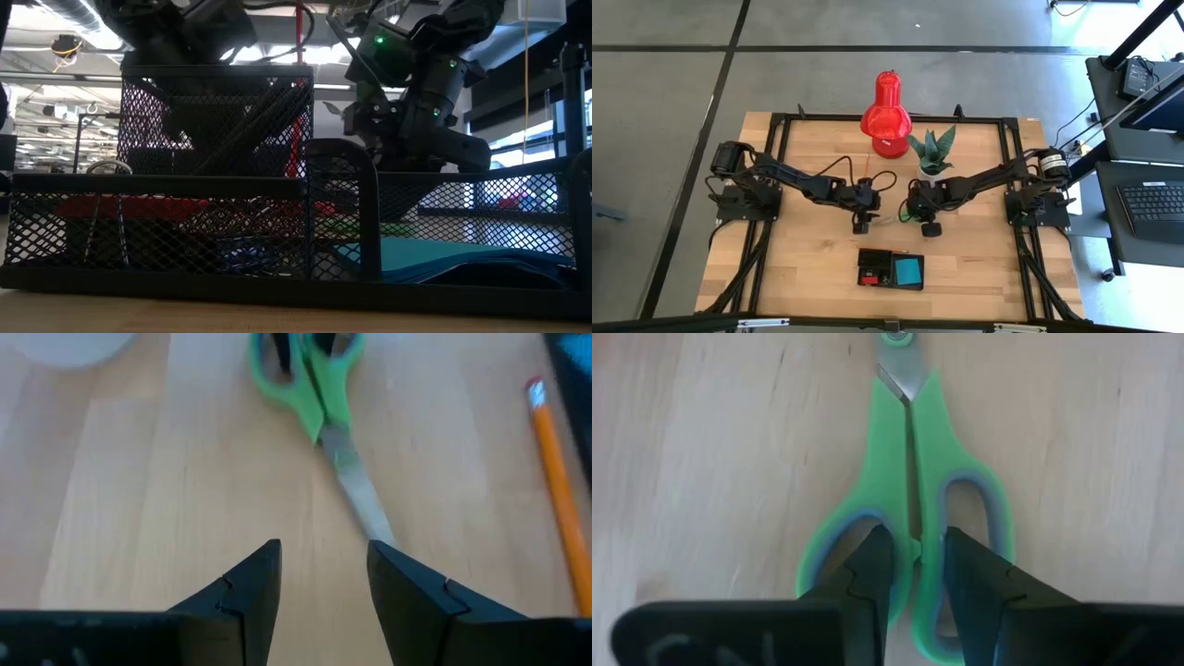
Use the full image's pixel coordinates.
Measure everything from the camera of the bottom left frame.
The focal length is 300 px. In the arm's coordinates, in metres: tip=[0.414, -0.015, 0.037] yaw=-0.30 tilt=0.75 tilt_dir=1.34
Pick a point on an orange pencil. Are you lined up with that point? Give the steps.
Orange pencil: at (555, 472)
Where the gripper would land if lowered straight down: (324, 575)
Gap right in the picture ≈ 0.122 m
Gap up in the picture ≈ 0.049 m
Picture right, in the arm's axes = (cos(yaw), sin(yaw)) = (cos(-0.30), sin(-0.30)) = (0.955, -0.296)
Picture up, in the arm's axes = (-sin(yaw), cos(yaw)) = (0.296, 0.955)
Move = gap right × picture right + gap up × picture up = 0.122 × (0.955, -0.296) + 0.049 × (0.296, 0.955) = (0.131, 0.011) m
Goal = tip + move = (0.414, -0.015) + (0.131, 0.011) = (0.545, -0.004) m
Distance to move = √(0.131² + 0.011²) = 0.131 m
Lined up (within 0.02 m)? 0.131 ≥ 0.02, so no
